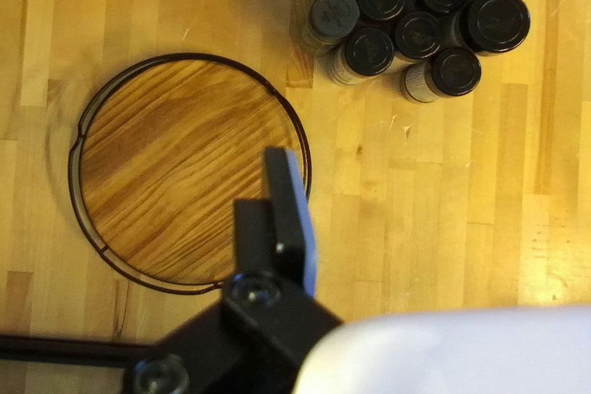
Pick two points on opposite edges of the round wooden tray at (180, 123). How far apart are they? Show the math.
Real size ≈ 24.5 cm
Opposite edges: (98, 252), (263, 78)
Size in pixels = sqrt((263 - 98)^2 + (252 - 78)^2) = 240 px
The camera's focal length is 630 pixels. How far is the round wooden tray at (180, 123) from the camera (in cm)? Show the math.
Depth = focal length * real size / size in pixels = 630 * 24.5 / 240 = 64.3 cm
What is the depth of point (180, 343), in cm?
10.2
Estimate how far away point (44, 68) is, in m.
0.678
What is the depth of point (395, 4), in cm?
56.2
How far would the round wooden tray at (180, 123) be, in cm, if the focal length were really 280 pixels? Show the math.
Depth = focal length * real size / size in pixels = 280 * 24.5 / 240 = 28.6 cm
